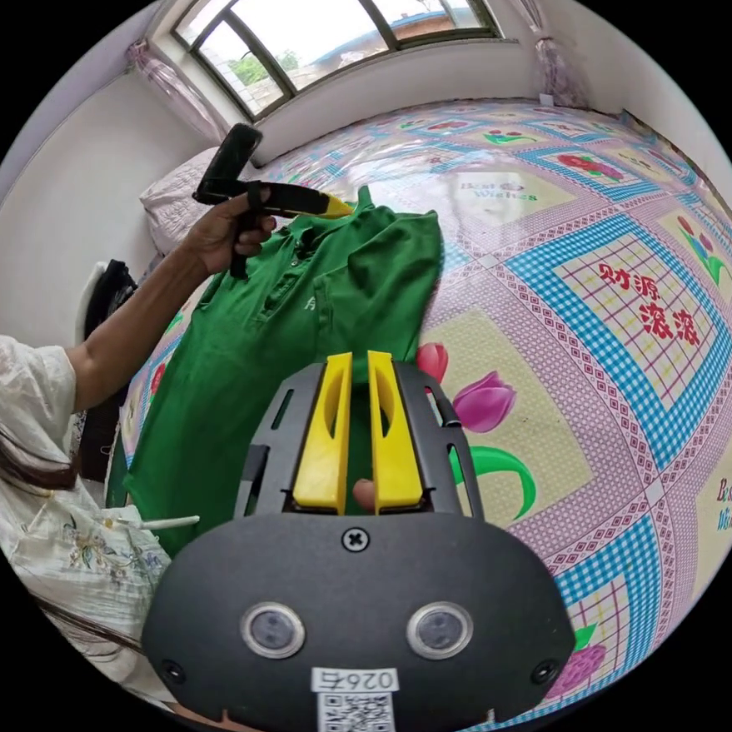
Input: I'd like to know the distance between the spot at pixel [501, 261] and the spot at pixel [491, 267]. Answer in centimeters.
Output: A string stretched from the spot at pixel [501, 261] to the spot at pixel [491, 267] would measure 1.6 cm.
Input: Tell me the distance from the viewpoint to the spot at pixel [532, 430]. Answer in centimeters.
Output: The z-distance from the camera to the spot at pixel [532, 430] is 14.5 cm.
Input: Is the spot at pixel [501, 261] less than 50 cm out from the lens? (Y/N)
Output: Y.
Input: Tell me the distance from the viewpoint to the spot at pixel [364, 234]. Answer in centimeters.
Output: In this image, the depth of the spot at pixel [364, 234] is roughly 31.4 cm.
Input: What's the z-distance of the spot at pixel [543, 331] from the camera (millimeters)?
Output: In camera coordinates, the spot at pixel [543, 331] has a depth of 169 mm.
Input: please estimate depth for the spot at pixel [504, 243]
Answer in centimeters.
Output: Measured from the camera, the spot at pixel [504, 243] is 22.4 cm away.
